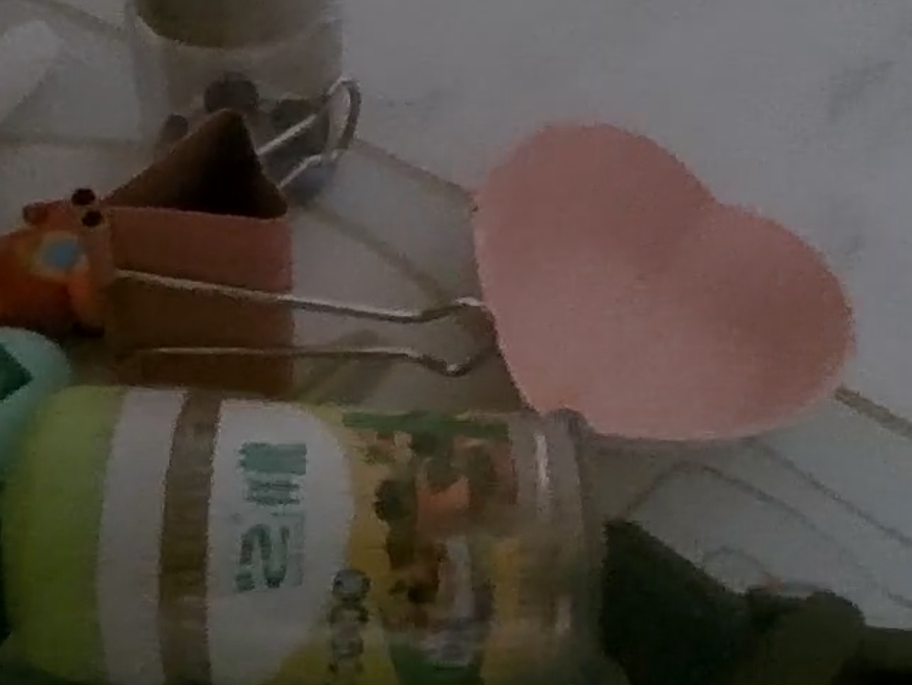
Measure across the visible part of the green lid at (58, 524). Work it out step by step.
Physical size ≈ 3.8 cm
Opposite edges: (48, 673), (68, 389)
Apparent size = √((68 - 48)² + (673 - 389)²) = 285 px
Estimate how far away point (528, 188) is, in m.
0.197
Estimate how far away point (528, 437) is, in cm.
13.9
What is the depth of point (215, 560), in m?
0.130
